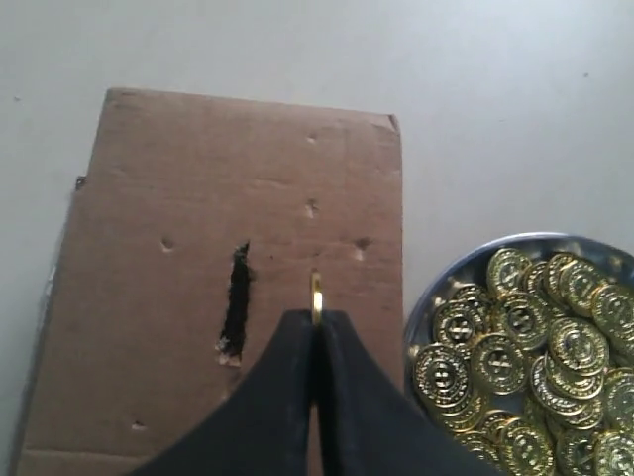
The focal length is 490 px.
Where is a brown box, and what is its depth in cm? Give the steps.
Pixel: (194, 176)
Opposite edges: (55, 280), (402, 316)
Size in pixels = √((402 − 55)² + (316 − 280)²) = 349 px
Physical size ≈ 13.9 cm
Distance from the camera = focal length × physical size / size in pixels = 490 × 13.9 / 349 = 19.5 cm
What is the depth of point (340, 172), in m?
0.22
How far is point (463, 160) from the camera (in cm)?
34.1
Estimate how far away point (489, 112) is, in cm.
35.5
